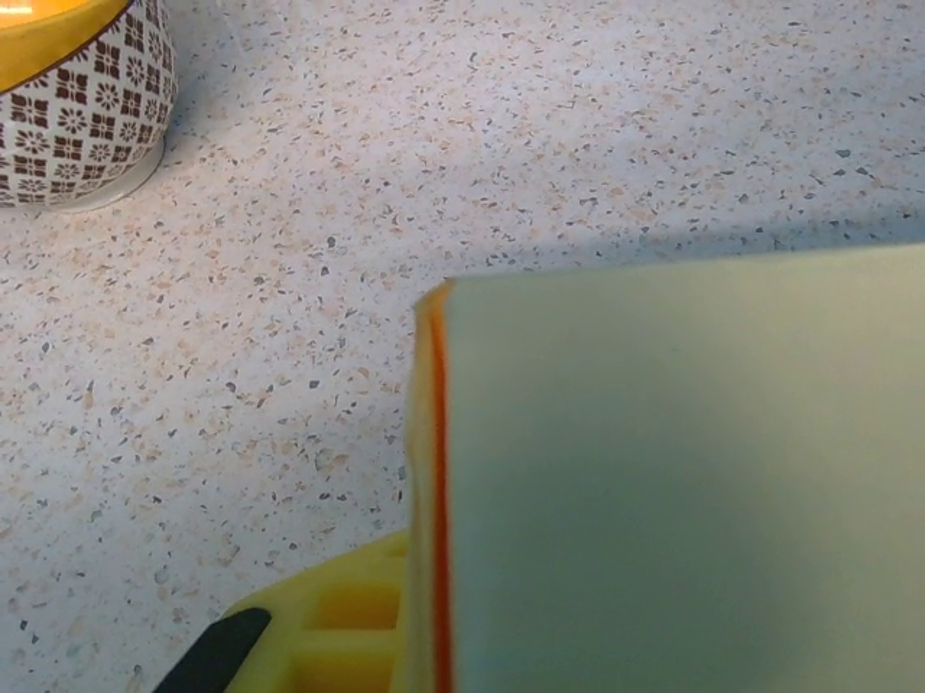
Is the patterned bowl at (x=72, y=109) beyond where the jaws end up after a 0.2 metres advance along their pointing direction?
No

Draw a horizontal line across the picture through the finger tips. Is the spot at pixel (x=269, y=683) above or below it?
In the picture, the spot at pixel (x=269, y=683) is below the finger tips.

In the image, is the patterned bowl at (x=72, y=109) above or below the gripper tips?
The patterned bowl at (x=72, y=109) appears above the gripper tips in the image.

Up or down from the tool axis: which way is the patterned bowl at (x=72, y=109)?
It's up in the gripper's frame.

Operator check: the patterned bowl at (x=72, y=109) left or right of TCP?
Left, judging by the image.

